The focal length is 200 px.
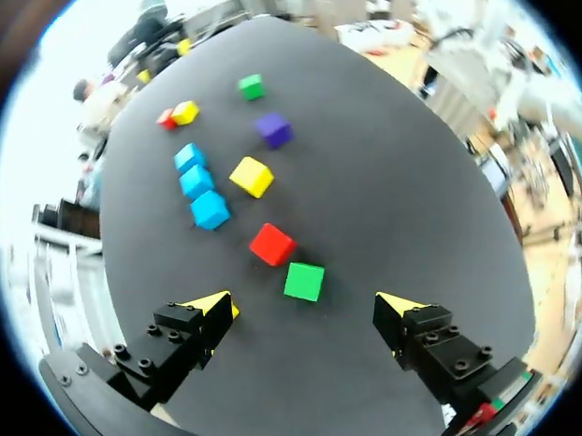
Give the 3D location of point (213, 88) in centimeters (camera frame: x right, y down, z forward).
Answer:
(-16.0, -26.3, 31.5)

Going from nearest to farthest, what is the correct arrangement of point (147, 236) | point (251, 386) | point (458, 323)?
1. point (458, 323)
2. point (251, 386)
3. point (147, 236)

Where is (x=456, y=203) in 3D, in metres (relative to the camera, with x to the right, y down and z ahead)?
(0.197, -0.019, 0.175)

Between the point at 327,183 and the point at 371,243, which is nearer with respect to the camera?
the point at 371,243

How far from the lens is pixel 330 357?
167 mm

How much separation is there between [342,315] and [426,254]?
0.111 m

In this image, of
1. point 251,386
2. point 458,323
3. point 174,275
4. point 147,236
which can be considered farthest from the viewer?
point 147,236

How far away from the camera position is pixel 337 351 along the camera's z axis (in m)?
0.168

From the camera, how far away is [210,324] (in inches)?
3.15

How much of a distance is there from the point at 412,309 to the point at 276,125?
21.9 centimetres

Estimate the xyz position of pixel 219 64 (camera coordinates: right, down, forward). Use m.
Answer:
(-0.179, -0.372, 0.346)

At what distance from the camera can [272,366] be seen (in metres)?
0.176

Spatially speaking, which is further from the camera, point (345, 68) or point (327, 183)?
point (345, 68)

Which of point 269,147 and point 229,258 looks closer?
point 229,258

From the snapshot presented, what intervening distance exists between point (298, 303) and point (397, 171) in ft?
0.604

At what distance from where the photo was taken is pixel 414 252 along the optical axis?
0.576 ft

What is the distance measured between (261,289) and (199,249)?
0.096 meters

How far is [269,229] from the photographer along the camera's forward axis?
7.26 inches

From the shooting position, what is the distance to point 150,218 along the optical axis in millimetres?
264

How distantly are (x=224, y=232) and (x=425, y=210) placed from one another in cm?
23.5

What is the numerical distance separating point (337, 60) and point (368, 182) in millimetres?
261

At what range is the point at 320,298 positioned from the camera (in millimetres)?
186

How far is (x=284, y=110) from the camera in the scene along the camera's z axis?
255mm
